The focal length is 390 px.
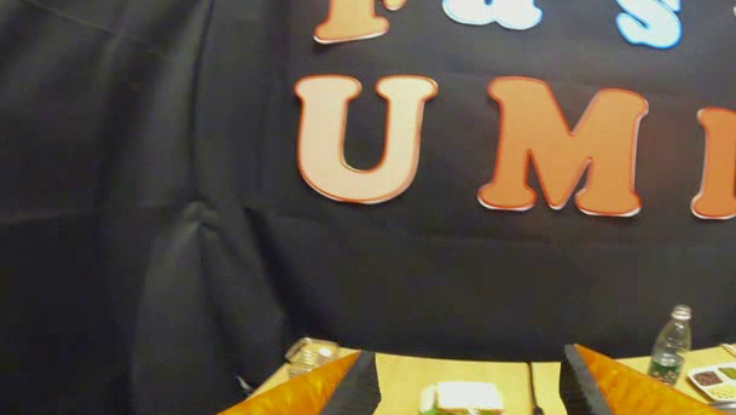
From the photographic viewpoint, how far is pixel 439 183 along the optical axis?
754 mm

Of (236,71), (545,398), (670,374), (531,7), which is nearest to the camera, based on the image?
(670,374)

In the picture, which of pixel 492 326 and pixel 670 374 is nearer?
pixel 670 374

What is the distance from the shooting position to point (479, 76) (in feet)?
2.36

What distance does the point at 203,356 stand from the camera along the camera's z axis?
799 millimetres

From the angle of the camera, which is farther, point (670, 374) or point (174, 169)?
point (174, 169)

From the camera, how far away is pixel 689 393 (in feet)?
1.44

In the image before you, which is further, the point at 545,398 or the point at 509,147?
the point at 509,147

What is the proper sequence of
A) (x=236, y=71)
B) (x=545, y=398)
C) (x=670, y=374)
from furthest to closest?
(x=236, y=71) → (x=545, y=398) → (x=670, y=374)

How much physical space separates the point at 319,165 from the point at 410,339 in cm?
46.5

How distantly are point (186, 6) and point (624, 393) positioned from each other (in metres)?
0.98

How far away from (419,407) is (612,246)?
1.722ft

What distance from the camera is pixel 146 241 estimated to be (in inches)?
27.10

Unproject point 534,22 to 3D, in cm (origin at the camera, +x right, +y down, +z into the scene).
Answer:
(33.9, -45.7, 68.7)

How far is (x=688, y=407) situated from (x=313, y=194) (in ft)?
2.60

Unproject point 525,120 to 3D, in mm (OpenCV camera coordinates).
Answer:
(306, -197, 698)

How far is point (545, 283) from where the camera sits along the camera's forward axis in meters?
0.72

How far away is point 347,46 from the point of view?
0.79 metres

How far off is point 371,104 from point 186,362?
0.77 m

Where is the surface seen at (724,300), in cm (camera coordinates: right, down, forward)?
(83.3, 28.6, 61.2)

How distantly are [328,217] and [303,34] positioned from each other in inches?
18.61

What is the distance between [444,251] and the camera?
76.1 cm

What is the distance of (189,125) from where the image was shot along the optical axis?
0.79m
